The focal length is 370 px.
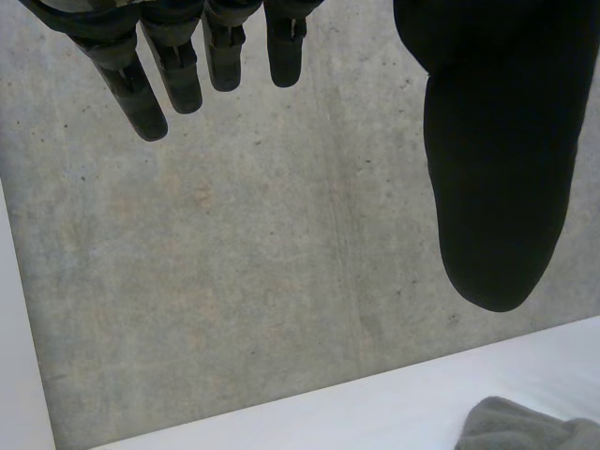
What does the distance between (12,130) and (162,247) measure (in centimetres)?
31.1

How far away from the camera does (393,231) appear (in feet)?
2.435

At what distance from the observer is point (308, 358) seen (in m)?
0.715

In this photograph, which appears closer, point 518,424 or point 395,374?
point 518,424

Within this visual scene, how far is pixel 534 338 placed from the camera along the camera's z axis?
0.774 metres

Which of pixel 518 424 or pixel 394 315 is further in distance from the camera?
pixel 394 315

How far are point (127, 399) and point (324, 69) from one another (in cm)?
71.2

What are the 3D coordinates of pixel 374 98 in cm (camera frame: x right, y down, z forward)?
(14.6, -25.7, 72.8)

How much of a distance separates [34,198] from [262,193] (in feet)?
1.269

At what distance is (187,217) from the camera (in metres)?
0.665

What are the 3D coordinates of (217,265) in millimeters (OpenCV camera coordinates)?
(-154, 69, 678)

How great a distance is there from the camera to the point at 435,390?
0.641 metres

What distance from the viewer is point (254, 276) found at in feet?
2.268

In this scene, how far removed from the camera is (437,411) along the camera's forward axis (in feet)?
1.911

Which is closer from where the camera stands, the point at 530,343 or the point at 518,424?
the point at 518,424

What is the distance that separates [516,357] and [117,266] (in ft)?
2.529

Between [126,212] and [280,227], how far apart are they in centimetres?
27.6

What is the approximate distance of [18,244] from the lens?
61.5cm

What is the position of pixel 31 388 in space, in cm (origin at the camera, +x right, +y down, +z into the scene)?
(-45.1, 26.9, 61.1)

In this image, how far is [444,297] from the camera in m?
0.767

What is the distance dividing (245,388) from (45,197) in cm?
49.1
